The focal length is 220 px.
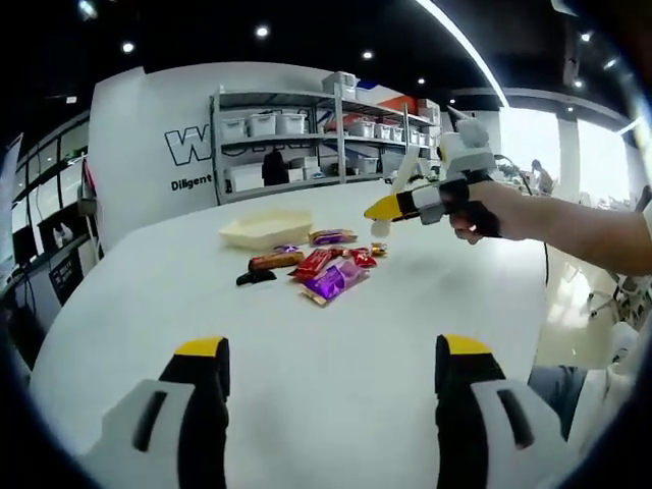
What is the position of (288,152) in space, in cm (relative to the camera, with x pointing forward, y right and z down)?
(270.9, -56.9, -126.1)

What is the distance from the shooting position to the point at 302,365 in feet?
0.494

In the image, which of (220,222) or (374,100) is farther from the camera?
(374,100)

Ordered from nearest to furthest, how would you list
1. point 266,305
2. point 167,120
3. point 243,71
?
point 266,305
point 167,120
point 243,71

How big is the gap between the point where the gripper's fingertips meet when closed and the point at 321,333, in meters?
0.067

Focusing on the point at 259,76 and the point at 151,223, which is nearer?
the point at 151,223

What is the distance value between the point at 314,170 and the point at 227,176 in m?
1.092

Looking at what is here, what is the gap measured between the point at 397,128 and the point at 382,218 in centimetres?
359.1

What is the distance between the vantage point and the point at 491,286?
217 millimetres

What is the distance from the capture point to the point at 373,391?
0.404 ft

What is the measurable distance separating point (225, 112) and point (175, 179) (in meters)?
1.008

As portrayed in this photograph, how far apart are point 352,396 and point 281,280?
0.600 ft

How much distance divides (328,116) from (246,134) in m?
1.563

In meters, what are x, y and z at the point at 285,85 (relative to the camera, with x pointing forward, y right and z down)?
(2.387, -0.634, -2.264)

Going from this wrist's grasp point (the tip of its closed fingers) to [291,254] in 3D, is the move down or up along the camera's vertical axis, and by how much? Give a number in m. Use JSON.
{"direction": "up", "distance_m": 0.036}

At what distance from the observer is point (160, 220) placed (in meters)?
1.953

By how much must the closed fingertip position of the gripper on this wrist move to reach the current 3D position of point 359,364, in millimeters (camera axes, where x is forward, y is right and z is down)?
(24, 25, 43)

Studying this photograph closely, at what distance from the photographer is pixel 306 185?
8.923ft

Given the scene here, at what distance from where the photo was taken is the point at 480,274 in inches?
9.76

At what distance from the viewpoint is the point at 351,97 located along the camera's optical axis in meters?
2.481

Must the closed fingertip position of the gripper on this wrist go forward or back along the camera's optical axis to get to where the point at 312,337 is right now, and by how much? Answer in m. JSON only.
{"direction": "forward", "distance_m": 0.056}

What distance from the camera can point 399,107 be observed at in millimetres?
3803

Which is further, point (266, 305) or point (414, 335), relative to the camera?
point (266, 305)

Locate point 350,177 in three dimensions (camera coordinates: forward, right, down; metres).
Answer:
(2.655, 0.262, -0.857)

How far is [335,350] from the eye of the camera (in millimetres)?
164

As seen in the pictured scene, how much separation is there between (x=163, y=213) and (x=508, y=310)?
9.353 feet

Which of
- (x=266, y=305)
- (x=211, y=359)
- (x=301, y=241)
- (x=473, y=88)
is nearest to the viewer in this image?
(x=211, y=359)
